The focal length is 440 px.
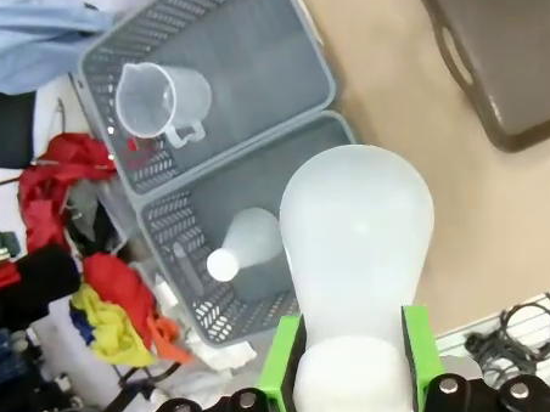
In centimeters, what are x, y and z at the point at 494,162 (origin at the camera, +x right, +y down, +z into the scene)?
(29.2, -6.0, 53.8)

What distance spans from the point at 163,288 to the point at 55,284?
0.428 meters

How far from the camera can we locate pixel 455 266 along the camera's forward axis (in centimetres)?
58.9

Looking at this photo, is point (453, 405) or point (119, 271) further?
point (119, 271)

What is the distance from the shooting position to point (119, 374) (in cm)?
195.7

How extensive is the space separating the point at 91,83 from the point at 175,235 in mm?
249

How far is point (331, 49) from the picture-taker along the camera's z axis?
57.2 centimetres

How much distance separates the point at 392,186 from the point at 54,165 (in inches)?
67.19

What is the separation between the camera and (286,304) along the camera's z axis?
62.8 cm

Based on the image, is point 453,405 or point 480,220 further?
point 480,220

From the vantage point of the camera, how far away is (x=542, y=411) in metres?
0.082

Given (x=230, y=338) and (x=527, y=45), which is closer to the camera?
(x=527, y=45)

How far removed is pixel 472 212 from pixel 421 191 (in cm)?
39.9

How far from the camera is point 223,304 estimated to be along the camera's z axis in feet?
2.166

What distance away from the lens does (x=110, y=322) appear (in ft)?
5.403

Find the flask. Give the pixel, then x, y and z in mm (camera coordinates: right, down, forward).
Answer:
[357,247], at (32, 16, 172)

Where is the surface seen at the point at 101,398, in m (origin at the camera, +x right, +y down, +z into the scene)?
(-0.999, 1.070, 2.208)

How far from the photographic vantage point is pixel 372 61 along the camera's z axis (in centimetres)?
55.9
